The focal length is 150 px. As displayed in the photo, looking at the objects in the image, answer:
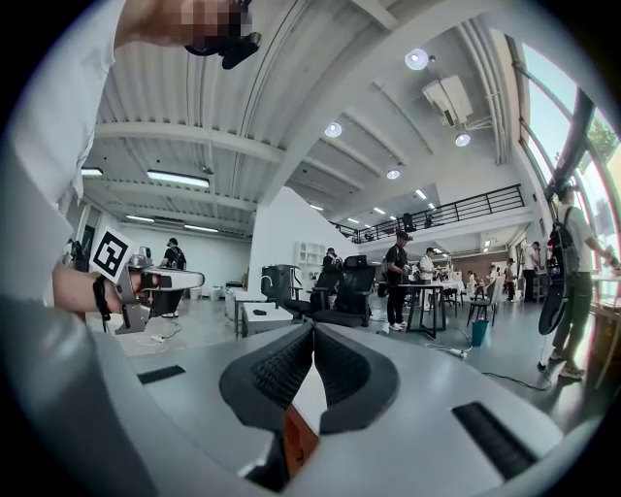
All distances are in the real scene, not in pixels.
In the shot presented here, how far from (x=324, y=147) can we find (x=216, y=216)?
5.13 metres

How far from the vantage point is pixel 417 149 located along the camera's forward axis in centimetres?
484.5

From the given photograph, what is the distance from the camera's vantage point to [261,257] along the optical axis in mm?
3156

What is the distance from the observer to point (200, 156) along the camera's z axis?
1.85 meters

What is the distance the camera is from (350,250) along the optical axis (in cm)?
571.7

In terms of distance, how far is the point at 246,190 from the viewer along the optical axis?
301.7 centimetres

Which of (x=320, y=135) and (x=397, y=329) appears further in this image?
(x=397, y=329)

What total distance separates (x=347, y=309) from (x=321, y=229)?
354.8cm

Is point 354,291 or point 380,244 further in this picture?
point 380,244

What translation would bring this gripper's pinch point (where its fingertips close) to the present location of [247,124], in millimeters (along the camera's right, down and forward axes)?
(-822, -1635, 1328)

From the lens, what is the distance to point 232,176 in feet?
8.14

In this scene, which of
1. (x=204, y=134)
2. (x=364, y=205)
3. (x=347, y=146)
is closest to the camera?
(x=204, y=134)

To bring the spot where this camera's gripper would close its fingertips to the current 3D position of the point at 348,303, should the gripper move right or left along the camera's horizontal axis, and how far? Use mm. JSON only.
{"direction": "right", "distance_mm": 464}

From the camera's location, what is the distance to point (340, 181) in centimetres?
752.2

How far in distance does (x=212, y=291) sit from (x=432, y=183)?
9985mm

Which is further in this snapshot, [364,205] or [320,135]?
[364,205]

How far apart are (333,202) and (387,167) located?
156.29 inches

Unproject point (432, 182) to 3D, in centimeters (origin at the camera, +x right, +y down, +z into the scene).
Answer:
(505.7, -288.5, 491.7)

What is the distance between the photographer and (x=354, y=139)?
5.09 meters

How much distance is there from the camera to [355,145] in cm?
538.3

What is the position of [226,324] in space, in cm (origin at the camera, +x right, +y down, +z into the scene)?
(-195.1, 168.6, 281.1)

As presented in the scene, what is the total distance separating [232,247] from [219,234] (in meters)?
0.72

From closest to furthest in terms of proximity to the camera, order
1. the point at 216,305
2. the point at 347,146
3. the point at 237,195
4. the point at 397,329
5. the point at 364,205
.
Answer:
the point at 397,329, the point at 237,195, the point at 216,305, the point at 347,146, the point at 364,205

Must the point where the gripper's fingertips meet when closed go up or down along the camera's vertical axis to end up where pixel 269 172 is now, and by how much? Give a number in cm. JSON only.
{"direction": "up", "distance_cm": 141.0}

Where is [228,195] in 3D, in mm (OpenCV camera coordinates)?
(-2076, -1324, 3184)

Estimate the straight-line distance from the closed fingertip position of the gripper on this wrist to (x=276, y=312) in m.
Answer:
1.58

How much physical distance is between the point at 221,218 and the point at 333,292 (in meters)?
4.54
